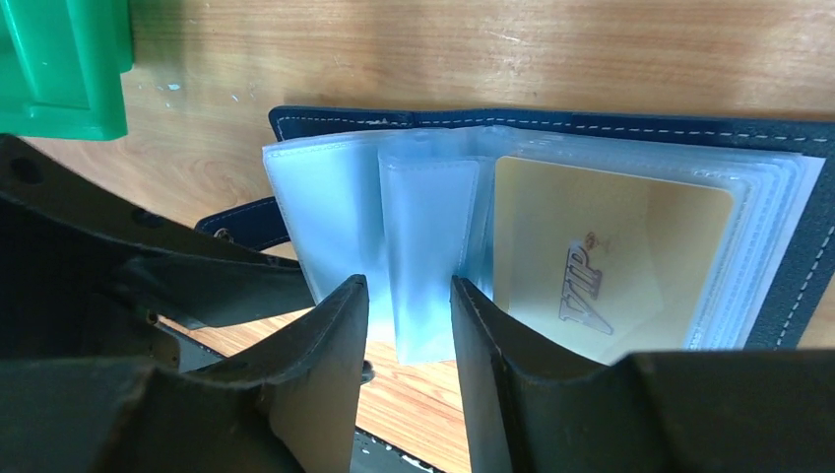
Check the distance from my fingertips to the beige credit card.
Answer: About 73 mm.
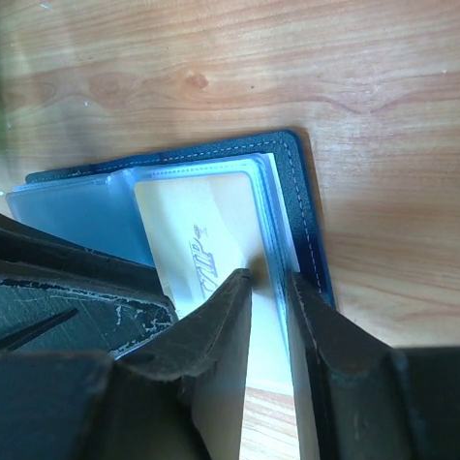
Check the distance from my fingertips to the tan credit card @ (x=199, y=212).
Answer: About 33 mm.
